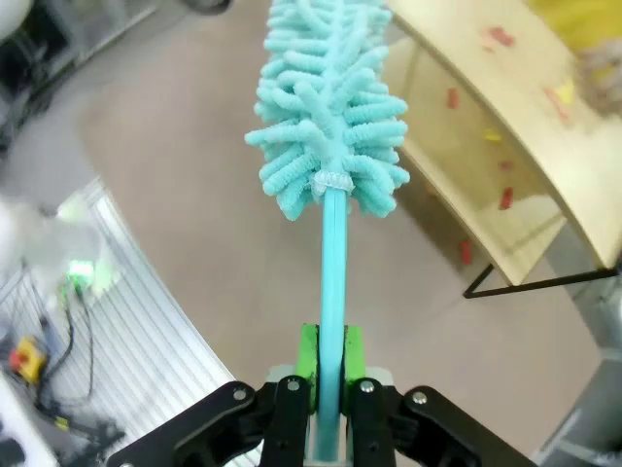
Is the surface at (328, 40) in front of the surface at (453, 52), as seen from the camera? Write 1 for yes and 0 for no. 1
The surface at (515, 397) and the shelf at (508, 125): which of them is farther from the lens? The surface at (515, 397)
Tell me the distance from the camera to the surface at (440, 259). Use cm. ~59.7 centimeters
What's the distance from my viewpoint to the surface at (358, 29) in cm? ~13.2 centimeters
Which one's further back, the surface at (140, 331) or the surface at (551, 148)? The surface at (140, 331)
